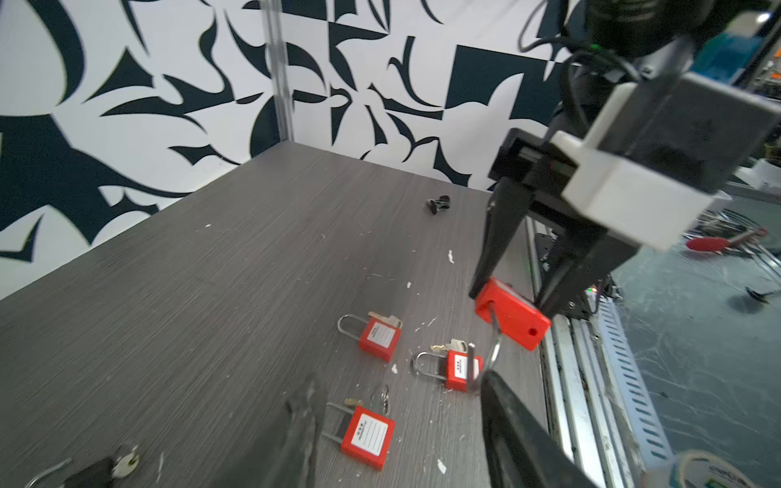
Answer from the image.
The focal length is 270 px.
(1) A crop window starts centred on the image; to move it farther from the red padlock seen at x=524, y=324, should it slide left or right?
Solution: left
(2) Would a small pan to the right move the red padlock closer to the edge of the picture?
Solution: no
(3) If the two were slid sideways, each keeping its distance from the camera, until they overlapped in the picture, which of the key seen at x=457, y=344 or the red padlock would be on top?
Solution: the red padlock
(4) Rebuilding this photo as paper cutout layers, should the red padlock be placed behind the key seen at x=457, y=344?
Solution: no
